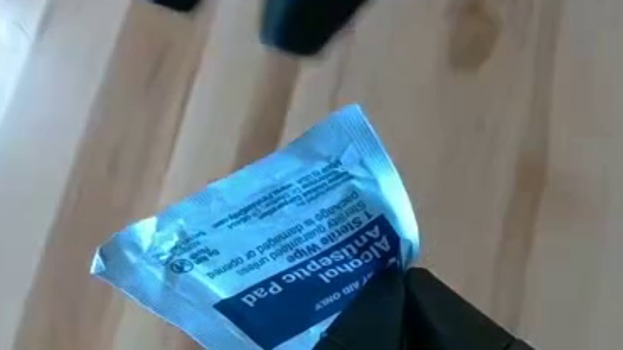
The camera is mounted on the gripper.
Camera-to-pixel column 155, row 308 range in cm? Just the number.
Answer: 10.9
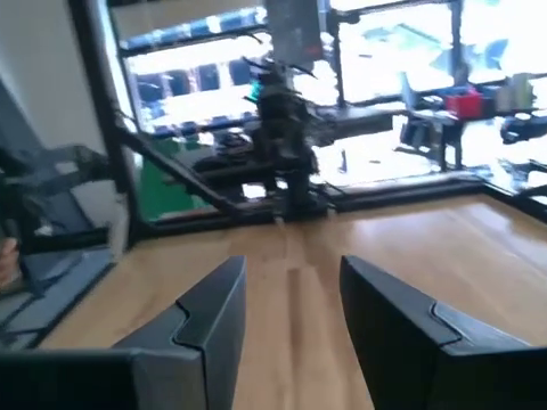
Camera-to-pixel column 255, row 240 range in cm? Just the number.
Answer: 69.5
